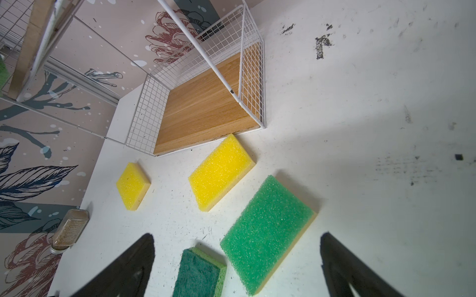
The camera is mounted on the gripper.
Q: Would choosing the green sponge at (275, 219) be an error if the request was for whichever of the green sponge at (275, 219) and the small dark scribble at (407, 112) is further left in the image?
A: No
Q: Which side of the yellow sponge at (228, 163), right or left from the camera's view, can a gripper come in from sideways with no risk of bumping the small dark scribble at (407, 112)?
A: Left
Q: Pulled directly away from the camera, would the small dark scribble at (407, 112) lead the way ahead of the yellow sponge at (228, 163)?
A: No
